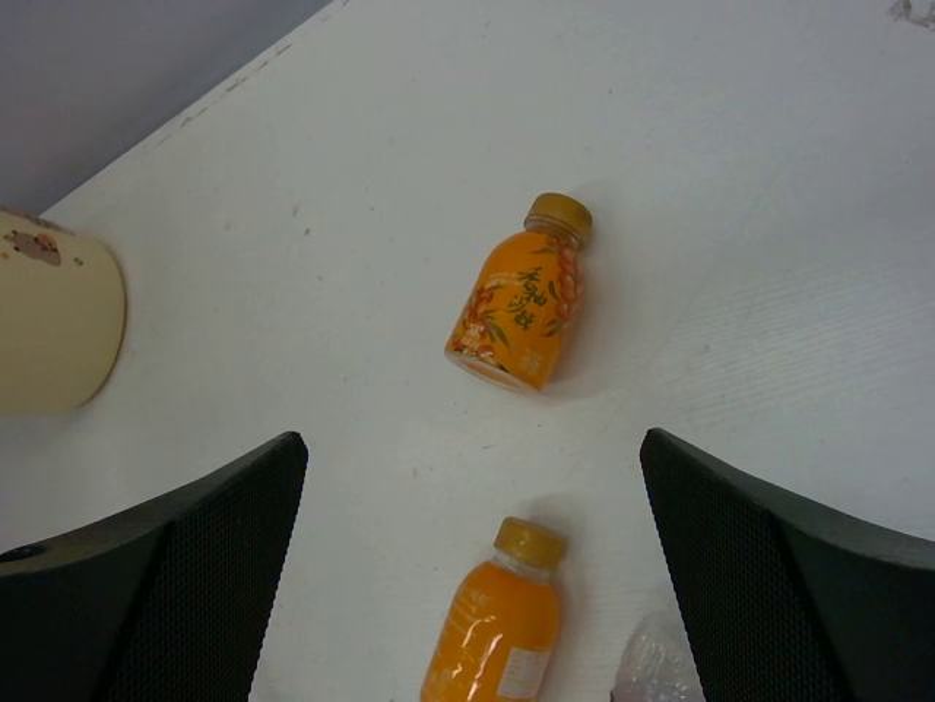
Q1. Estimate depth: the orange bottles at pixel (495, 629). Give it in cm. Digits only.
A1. 31.3

